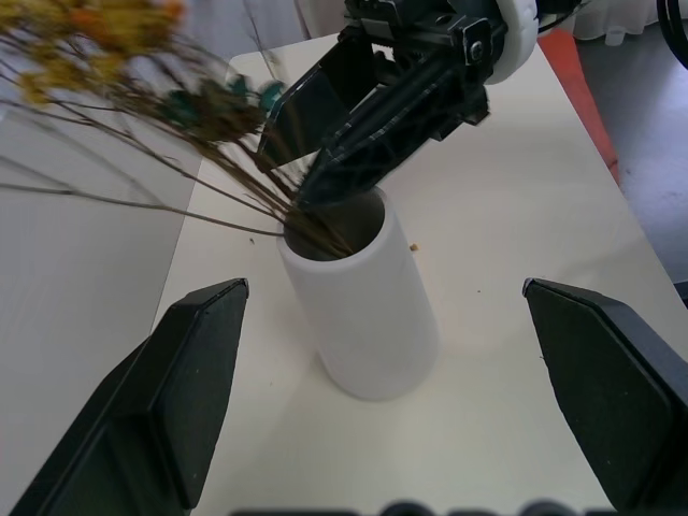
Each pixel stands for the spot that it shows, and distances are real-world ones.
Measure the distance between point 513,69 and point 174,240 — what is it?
0.35 m

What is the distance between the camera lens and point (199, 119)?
151mm

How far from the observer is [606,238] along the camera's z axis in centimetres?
31.2

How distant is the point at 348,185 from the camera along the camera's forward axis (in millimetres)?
136

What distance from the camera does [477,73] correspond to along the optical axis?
0.469ft

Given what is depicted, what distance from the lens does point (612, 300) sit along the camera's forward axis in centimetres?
8.0

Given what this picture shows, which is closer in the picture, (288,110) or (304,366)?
(288,110)

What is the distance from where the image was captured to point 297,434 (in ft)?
0.95

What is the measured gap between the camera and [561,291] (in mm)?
89

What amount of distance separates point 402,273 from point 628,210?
22.1 cm

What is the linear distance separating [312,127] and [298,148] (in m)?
0.01

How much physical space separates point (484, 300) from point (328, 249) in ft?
0.51

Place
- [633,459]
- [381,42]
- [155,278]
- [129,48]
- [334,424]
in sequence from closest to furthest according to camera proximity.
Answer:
[633,459], [129,48], [381,42], [334,424], [155,278]

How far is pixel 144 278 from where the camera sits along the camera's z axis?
41.0 centimetres

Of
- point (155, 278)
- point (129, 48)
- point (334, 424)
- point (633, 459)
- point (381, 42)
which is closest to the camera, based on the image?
point (633, 459)

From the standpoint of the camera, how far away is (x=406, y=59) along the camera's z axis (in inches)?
6.50

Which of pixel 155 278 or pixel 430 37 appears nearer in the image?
pixel 430 37

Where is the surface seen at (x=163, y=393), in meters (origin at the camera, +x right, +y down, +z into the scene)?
(-0.026, 0.019, 0.061)

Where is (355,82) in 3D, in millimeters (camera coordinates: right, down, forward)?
(5, -81, 192)

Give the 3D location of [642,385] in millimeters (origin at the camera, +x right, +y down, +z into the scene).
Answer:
(46, 19, 64)

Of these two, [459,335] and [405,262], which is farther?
[459,335]

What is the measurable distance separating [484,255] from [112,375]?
0.995ft

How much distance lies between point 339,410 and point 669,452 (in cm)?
25.0
